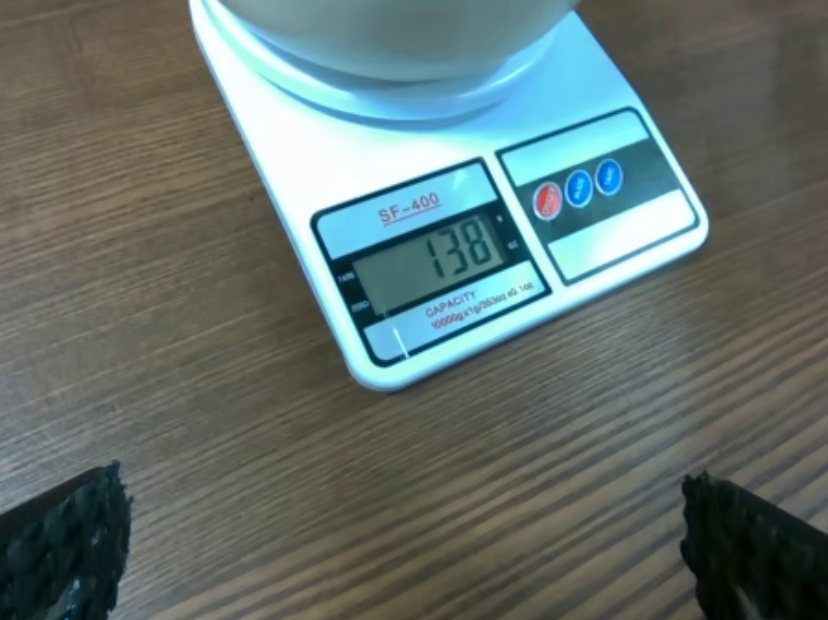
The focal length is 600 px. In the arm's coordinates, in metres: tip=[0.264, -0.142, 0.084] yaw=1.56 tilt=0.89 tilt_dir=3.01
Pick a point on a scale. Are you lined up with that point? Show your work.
Scale: at (482, 198)
Where the gripper would land if it went straight down: (371, 533)
Offset right in the image ~ 0.033 m
Offset up in the image ~ 0.109 m
Image right, in the arm's axes = (cos(yaw), sin(yaw)) = (cos(1.56), sin(1.56)) = (0.011, 1.000)
Image up, in the arm's axes = (-sin(yaw), cos(yaw)) = (-1.000, 0.011)
Move = offset right * image right + offset up * image up = 0.033 * (0.011, 1.000) + 0.109 * (-1.000, 0.011) = (-0.109, 0.034) m
New position = tip + move = (0.264, -0.142) + (-0.109, 0.034) = (0.155, -0.108) m
Distance to move = sqrt((-0.109)**2 + 0.034**2) = 0.114 m
Lined up (within 0.02 m)? 0.114 >= 0.02, so no
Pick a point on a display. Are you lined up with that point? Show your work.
Display: at (437, 259)
Where the gripper would land if it went straight down: (371, 533)
Offset right in the image ~ 0.018 m
Offset up in the image ~ 0.085 m
Image right, in the arm's axes = (cos(yaw), sin(yaw)) = (cos(1.56), sin(1.56)) = (0.011, 1.000)
Image up, in the arm's axes = (-sin(yaw), cos(yaw)) = (-1.000, 0.011)
Move = offset right * image right + offset up * image up = 0.018 * (0.011, 1.000) + 0.085 * (-1.000, 0.011) = (-0.085, 0.019) m
New position = tip + move = (0.264, -0.142) + (-0.085, 0.019) = (0.179, -0.123) m
Distance to move = sqrt((-0.085)**2 + 0.019**2) = 0.087 m
Lined up (within 0.02 m)? 0.087 >= 0.02, so no
